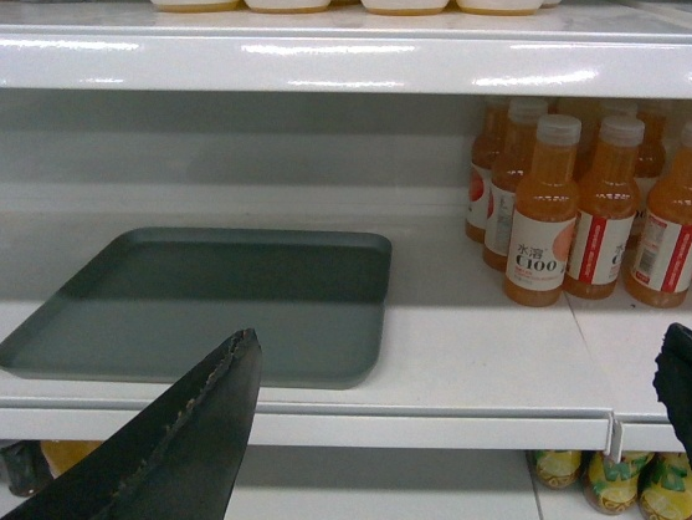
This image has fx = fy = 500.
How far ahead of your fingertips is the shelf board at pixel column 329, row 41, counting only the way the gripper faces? 186 millimeters
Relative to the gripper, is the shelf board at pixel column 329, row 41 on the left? yes
